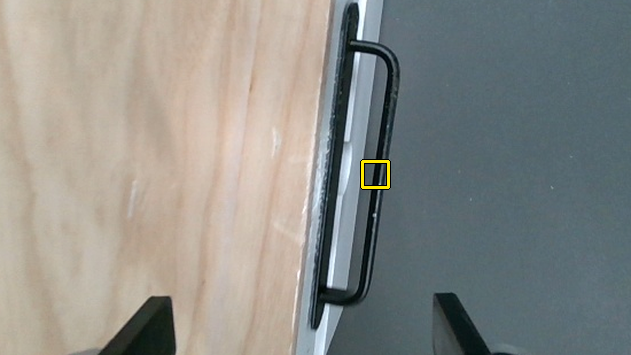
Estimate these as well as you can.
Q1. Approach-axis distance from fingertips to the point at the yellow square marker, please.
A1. 11 centimeters or so.

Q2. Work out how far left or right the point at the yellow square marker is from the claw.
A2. Probably 4 centimeters to the right.

